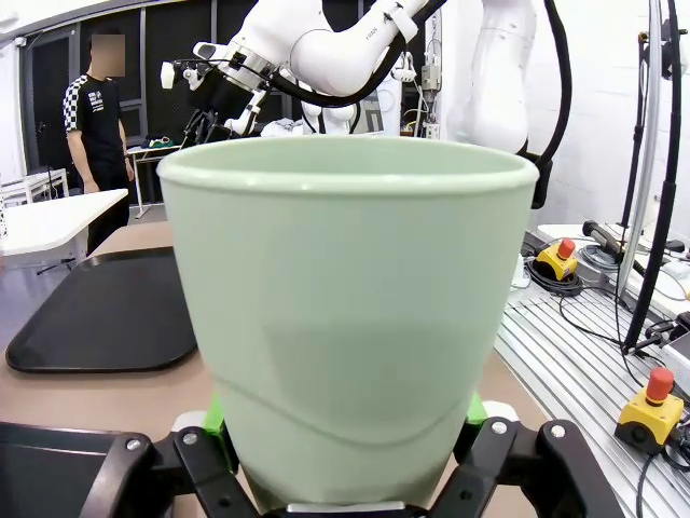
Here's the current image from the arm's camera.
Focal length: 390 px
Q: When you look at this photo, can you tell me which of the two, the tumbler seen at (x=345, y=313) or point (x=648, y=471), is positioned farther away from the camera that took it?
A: The more distant is point (x=648, y=471).
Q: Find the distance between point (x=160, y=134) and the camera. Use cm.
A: Point (x=160, y=134) sits about 420.5 cm away.
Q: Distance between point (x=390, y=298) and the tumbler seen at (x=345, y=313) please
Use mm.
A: Around 8 mm, point to point.
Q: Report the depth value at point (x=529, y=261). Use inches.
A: Close to 35.8 in.
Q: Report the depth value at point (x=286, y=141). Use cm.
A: The camera is 11.9 cm from point (x=286, y=141).
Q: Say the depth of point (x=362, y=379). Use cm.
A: Close to 6.8 cm.
